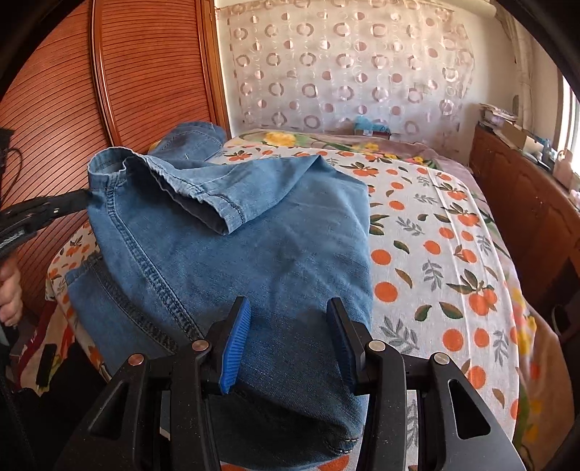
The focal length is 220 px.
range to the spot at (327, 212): 0.18 metres
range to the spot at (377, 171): 0.29 metres
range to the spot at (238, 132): 2.04 metres
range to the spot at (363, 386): 0.06 metres
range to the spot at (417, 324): 0.13 metres
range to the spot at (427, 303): 0.14 metres
